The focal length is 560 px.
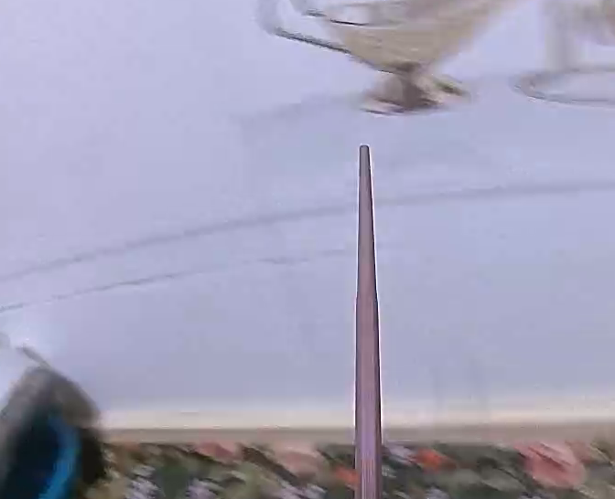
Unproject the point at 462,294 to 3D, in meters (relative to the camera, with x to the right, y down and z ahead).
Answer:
(0.093, 0.026, 0.332)

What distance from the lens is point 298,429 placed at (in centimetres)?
40.8

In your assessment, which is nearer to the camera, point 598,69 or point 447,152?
point 598,69

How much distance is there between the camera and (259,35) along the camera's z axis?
0.29m

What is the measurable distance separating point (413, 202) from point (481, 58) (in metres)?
0.09

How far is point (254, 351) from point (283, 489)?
0.11 metres

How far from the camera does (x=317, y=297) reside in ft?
1.19

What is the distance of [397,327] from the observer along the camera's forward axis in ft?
1.17

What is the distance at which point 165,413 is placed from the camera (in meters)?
0.46

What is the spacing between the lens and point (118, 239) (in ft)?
1.26

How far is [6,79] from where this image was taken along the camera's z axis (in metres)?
0.34

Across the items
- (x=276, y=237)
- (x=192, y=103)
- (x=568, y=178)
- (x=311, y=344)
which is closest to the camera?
(x=568, y=178)

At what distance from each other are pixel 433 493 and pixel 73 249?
316mm

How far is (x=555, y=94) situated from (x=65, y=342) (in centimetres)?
41.3

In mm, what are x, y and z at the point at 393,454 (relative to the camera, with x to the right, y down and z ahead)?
(61, 147, 384)

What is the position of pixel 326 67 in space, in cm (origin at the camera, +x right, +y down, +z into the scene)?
(0.8, -9.8, 29.0)

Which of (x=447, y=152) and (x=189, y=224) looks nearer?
(x=447, y=152)

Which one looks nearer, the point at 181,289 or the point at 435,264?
the point at 435,264

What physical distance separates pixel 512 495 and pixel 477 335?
0.11m

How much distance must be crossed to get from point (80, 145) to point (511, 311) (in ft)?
0.97

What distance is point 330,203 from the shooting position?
1.077ft

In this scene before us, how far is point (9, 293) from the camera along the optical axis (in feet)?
1.46

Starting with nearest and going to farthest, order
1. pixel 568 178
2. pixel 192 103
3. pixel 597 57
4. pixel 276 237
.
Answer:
1. pixel 597 57
2. pixel 568 178
3. pixel 192 103
4. pixel 276 237
